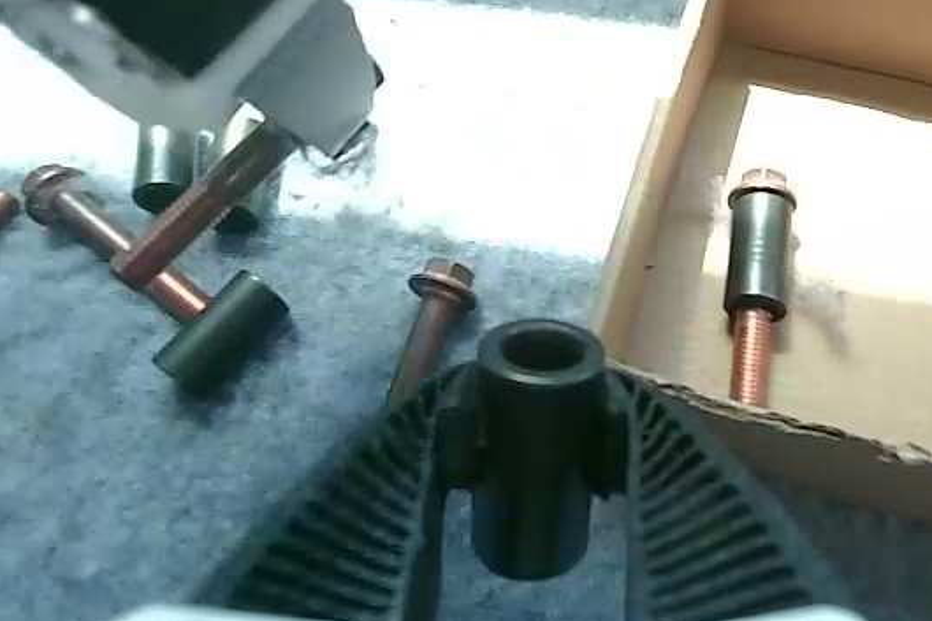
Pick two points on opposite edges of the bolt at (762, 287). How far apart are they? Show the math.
True size ≈ 1.6 cm
Endpoints: (727, 286), (787, 288)
Size in pixels = √((787 - 727)² + (288 - 286)²) = 60 px
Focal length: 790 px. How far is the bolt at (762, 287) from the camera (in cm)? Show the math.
Distance = focal length × true size / size in pixels = 790 × 1.6 / 60 = 21.1 cm
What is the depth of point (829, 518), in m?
0.20
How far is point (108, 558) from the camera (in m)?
0.20
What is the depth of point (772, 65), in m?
0.28
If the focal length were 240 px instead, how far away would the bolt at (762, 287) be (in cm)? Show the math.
Distance = focal length × true size / size in pixels = 240 × 1.6 / 60 = 6.4 cm
